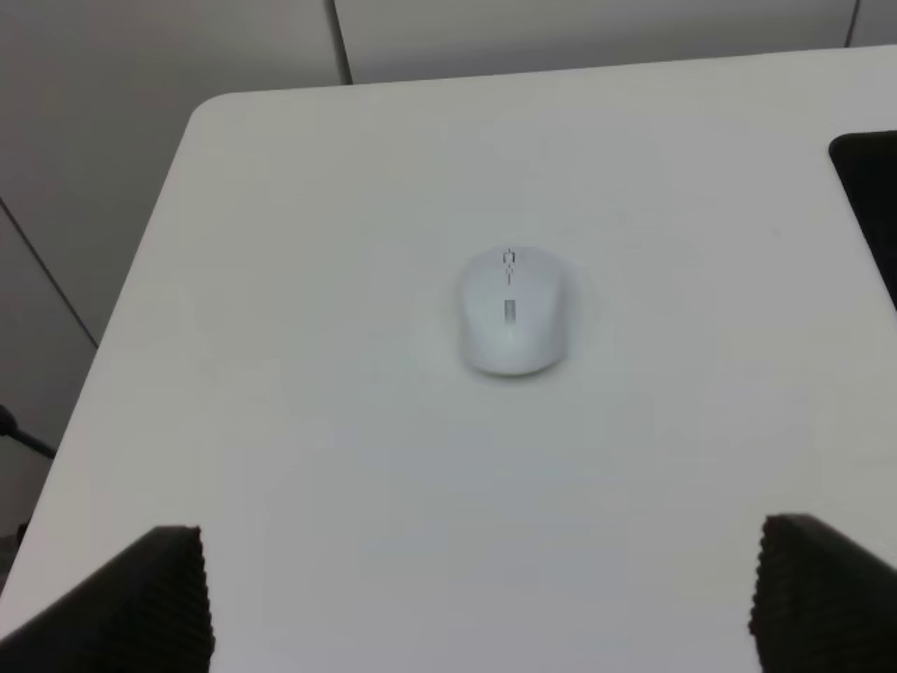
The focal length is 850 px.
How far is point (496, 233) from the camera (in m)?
0.507
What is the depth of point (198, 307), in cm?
48.0
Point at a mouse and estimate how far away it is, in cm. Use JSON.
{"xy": [512, 293], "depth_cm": 45.8}
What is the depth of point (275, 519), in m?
0.394
